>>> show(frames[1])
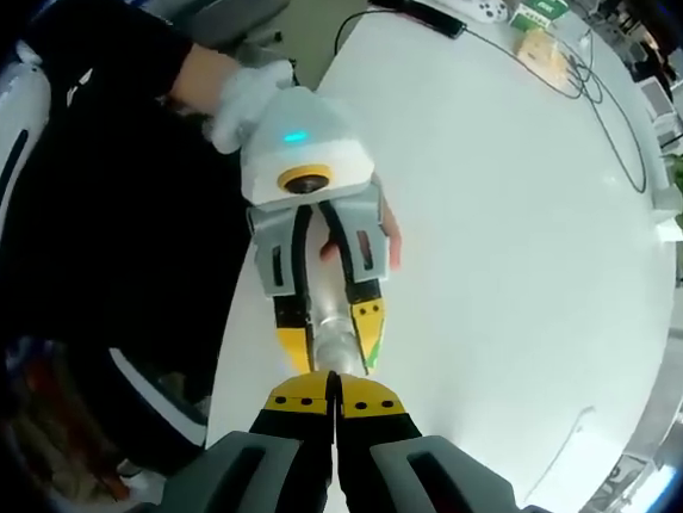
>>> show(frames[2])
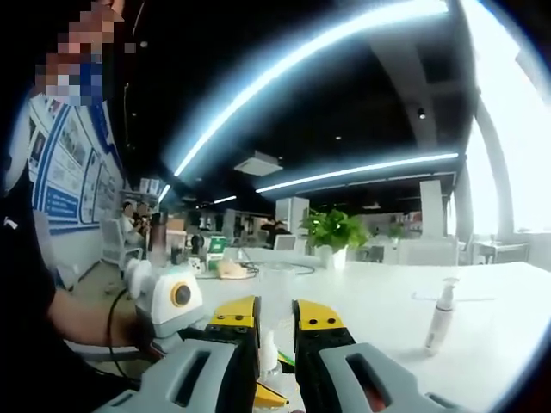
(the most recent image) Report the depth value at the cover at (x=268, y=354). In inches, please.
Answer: 4.4 inches
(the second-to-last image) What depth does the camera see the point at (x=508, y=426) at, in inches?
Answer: 8.6 inches
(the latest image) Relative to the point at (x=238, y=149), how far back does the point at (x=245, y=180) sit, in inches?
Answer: 53.3 inches
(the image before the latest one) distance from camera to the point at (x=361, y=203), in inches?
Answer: 6.4 inches
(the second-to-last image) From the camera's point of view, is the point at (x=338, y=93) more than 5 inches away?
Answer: Yes
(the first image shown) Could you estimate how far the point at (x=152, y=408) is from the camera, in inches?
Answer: 10.2 inches
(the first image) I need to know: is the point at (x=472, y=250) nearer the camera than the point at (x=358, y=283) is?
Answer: No
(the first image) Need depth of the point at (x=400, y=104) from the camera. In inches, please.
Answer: 9.6 inches
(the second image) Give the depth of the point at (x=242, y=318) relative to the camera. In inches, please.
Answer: 2.9 inches
